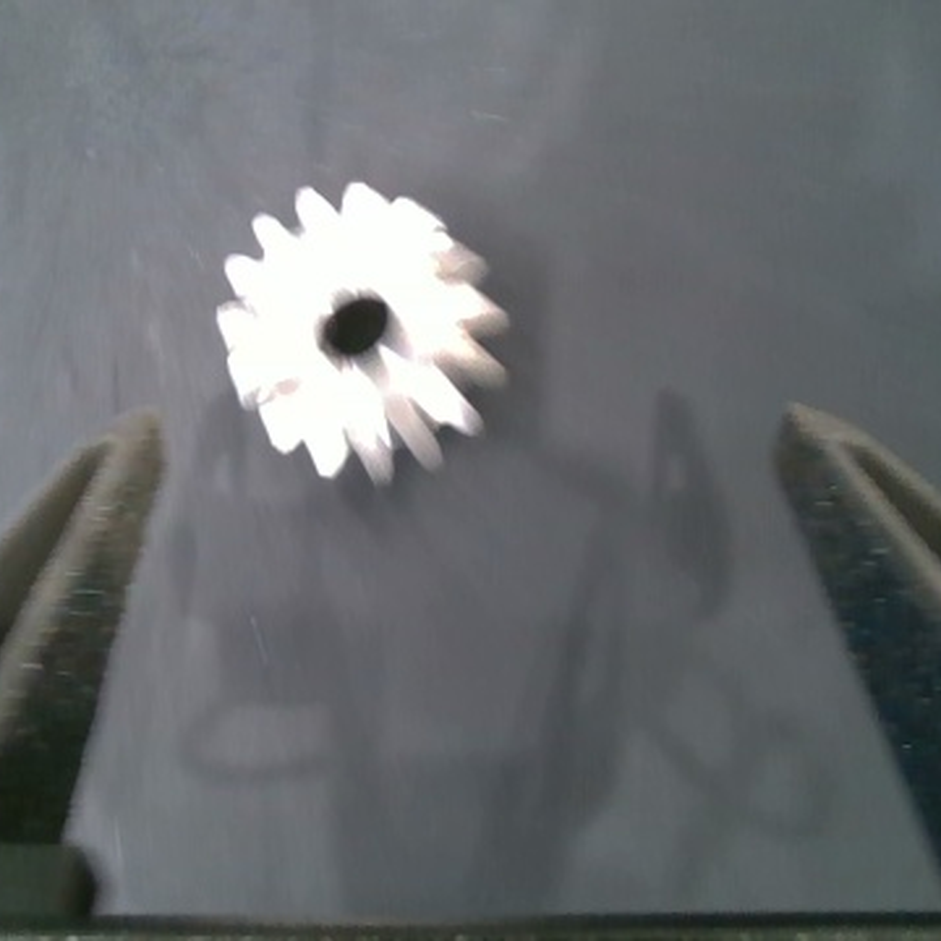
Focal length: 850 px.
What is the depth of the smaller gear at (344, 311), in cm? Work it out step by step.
Real size ~ 5.0 cm
Edge pixels: (265, 214), (436, 425)
Apparent size = sqrt((436 - 265)**2 + (425 - 214)**2) = 272 px
Distance = focal length * real size / apparent size = 850 * 5.0 / 272 = 15.6 cm
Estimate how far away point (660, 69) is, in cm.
16.8
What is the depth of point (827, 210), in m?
0.173
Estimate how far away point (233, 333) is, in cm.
15.9
